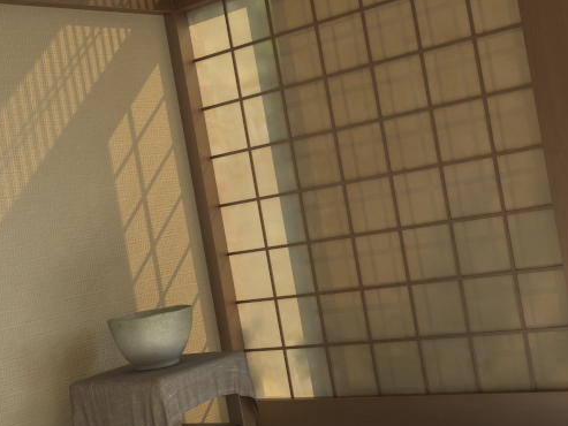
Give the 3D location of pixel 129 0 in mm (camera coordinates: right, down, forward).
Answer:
(-740, -1018, 4892)

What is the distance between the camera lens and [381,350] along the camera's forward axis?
4721mm

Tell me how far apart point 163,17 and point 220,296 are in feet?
4.72

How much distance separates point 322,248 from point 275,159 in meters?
0.49

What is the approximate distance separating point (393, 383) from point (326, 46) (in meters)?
1.59

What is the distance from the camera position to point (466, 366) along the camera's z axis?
4.47 metres

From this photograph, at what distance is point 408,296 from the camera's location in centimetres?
461

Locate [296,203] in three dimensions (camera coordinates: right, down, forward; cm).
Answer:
(6, -5, 492)

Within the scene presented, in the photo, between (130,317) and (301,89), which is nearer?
(130,317)

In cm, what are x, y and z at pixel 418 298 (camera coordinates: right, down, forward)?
(60, 38, 458)

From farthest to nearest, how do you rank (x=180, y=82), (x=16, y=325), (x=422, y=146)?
(x=180, y=82) → (x=422, y=146) → (x=16, y=325)

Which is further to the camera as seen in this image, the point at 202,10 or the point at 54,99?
the point at 202,10

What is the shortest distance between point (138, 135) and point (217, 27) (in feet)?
2.25

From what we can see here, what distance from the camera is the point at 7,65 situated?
14.2 ft

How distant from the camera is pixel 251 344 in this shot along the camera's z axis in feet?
17.0

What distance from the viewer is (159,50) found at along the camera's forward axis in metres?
5.12

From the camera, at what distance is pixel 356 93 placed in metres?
4.66

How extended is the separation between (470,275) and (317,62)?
48.0 inches

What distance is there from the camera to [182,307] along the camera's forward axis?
435cm

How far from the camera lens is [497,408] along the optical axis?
14.3 feet

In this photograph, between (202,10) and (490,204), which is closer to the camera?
(490,204)

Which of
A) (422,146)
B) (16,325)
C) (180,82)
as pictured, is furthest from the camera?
(180,82)

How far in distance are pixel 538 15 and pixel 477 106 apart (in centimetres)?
47
